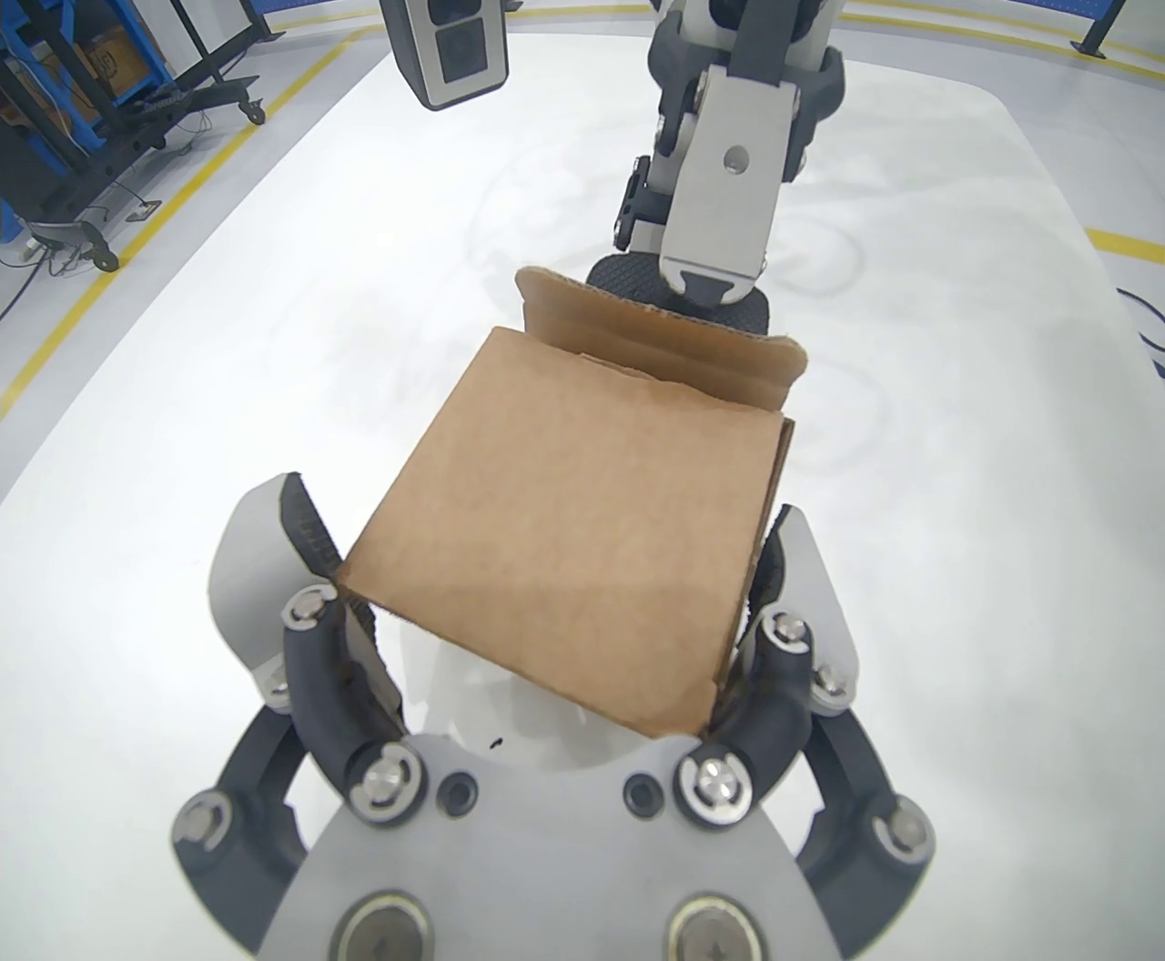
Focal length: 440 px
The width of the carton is 3 inches.
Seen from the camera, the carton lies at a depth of 4 inches.
